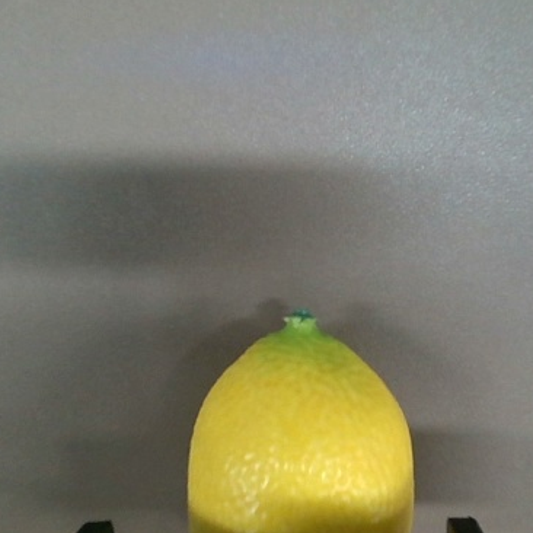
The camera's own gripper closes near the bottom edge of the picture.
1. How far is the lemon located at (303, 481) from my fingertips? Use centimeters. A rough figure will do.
Roughly 4 cm.
